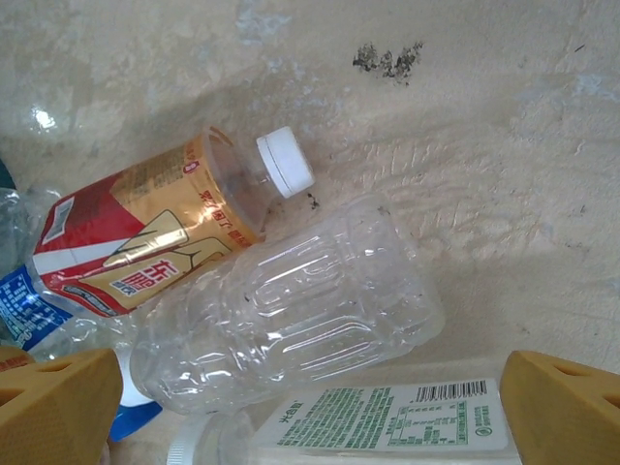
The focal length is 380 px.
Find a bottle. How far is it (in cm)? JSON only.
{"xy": [324, 302], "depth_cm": 13.0}
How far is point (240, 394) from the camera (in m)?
0.151
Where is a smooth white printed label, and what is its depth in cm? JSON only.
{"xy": [447, 417], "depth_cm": 14.0}
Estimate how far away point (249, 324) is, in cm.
14.0
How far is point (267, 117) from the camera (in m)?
0.200
